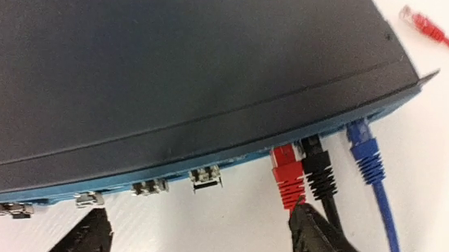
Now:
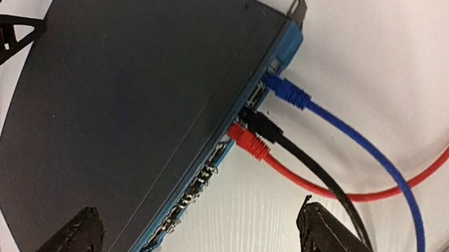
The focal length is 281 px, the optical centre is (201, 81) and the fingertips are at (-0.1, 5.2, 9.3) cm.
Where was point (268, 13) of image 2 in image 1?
[404, 63]
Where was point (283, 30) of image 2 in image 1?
[409, 90]
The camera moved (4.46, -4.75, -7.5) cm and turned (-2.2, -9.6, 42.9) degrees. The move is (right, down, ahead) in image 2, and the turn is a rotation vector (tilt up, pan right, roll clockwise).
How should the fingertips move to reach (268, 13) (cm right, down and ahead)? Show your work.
Same point in image 1: (404, 63)
Lens distortion: too large to triangulate
Depth: about 17.9 cm
Right of the camera: about 4.5 cm
Down from the camera: about -4.5 cm
From the fingertips = (right, down, depth) - fingertips = (4.5, -4.5, 17.9) - (-0.1, 5.2, 9.3) = (4.6, -9.7, 8.6) cm
Would closing now pinch that exact spot? no
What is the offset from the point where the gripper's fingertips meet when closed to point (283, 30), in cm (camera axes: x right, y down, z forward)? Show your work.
Same point in image 1: (409, 90)
Lens distortion: too large to triangulate
Depth: about 17.3 cm
Right of the camera: about 5.3 cm
Down from the camera: about -3.3 cm
From the fingertips = (right, down, depth) - fingertips = (5.3, -3.3, 17.3) - (-0.1, 5.2, 9.3) = (5.4, -8.5, 8.0) cm
Would closing now pinch that exact spot? no
